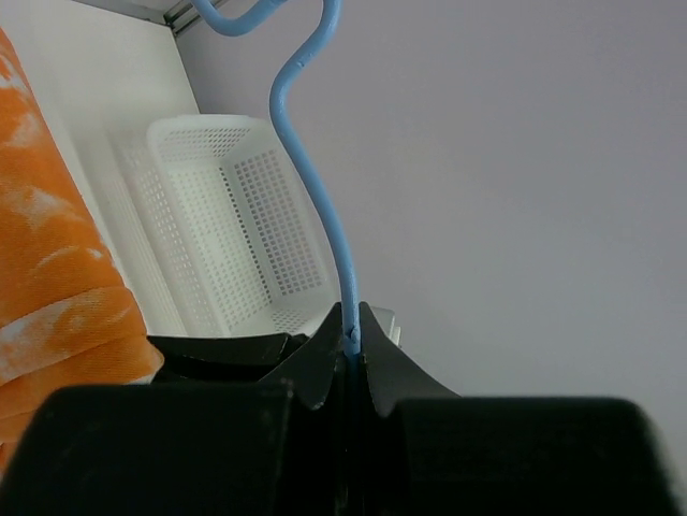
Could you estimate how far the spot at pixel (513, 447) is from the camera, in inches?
~1.2 inches

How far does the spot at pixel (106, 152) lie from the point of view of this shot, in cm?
~55.5 centimeters

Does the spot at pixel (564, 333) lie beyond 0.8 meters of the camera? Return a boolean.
false

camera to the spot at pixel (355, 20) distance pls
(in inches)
~24.4 inches

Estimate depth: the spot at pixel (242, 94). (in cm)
~73.8 centimeters

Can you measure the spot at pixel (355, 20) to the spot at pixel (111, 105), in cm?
~37.2 centimeters

